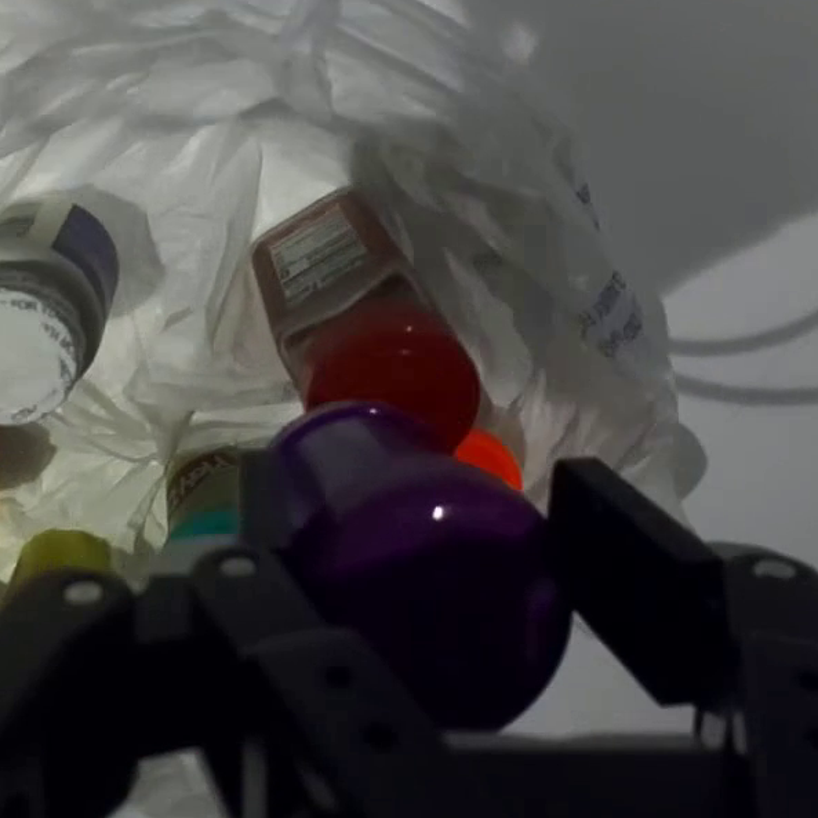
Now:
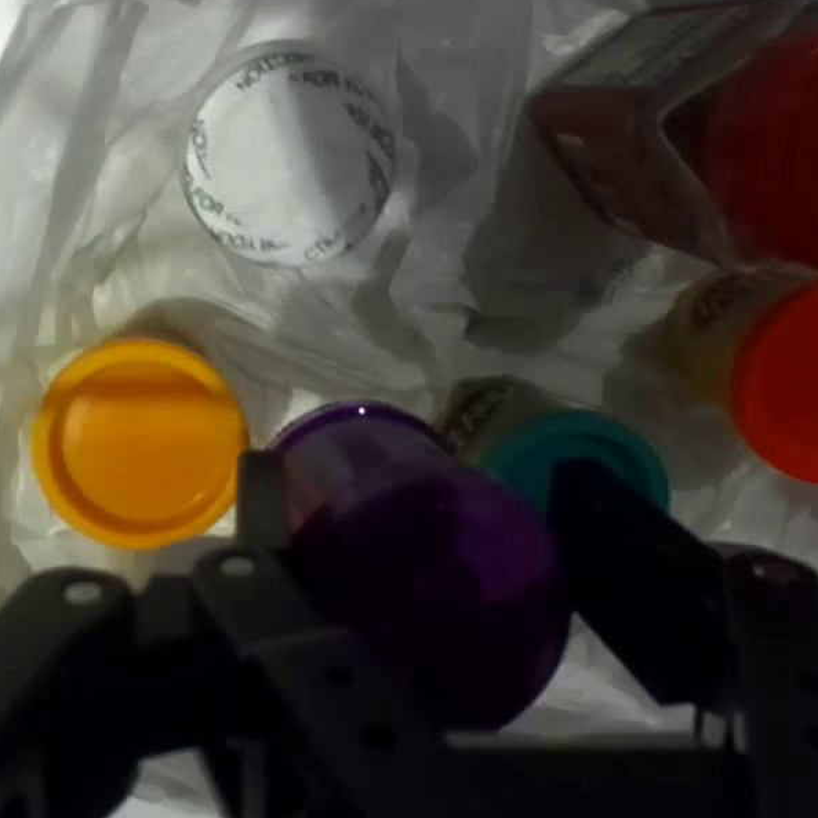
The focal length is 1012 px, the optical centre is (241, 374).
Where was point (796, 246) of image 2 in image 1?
hidden
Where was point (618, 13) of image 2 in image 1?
[328, 187]
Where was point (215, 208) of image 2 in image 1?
out of view
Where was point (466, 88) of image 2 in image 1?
[200, 236]
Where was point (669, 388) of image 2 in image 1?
hidden
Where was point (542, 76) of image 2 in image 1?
[261, 232]
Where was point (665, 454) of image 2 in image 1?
hidden
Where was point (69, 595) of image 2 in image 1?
on the gripper
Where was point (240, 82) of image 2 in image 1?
out of view
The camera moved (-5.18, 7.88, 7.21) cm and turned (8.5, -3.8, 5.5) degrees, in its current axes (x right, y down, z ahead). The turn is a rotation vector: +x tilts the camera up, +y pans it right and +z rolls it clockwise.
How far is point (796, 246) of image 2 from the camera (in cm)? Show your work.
Match in image 1: hidden, so can't triangulate
Depth ≈ 17.8 cm
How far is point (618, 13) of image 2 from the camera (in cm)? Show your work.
Match in image 1: (328, 187)
Lens distortion: small
Without the rotation = (328, 187) rotated by (-8.5, 3.8, -5.5) degrees = (383, 328)
Parallax in y = 328 − 13 = 315 px
Pixels from centre = 328 − 374 = -46 px
Depth = (focal length × move down − pixels from centre × move ahead) ÷ parallax = (1012 × 7.88 − (-46) × 7.21) ÷ 315 = (7974.56 − (-331.66)) ÷ 315 = 8306.22 ÷ 315 = 26.4 cm
